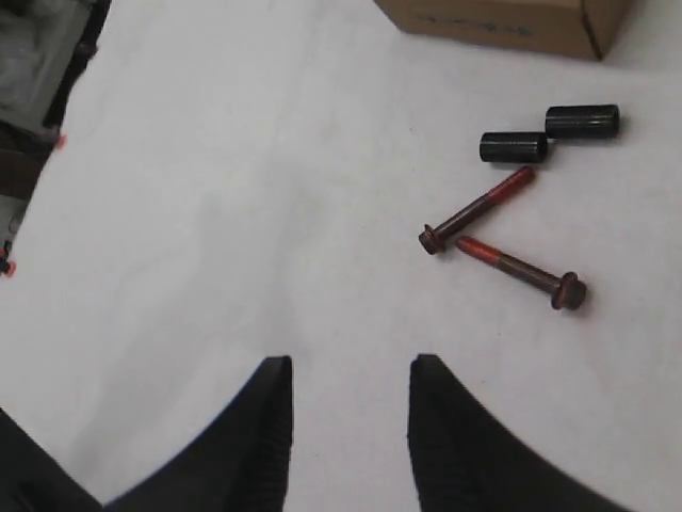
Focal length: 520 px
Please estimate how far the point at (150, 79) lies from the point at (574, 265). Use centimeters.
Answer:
49.6 cm
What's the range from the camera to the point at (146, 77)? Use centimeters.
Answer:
59.6 cm
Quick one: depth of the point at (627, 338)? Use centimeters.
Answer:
25.2 cm
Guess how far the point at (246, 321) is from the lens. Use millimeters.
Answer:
398 mm
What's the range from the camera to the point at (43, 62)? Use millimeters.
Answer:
2310 mm
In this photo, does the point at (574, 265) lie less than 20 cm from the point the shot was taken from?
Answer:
no
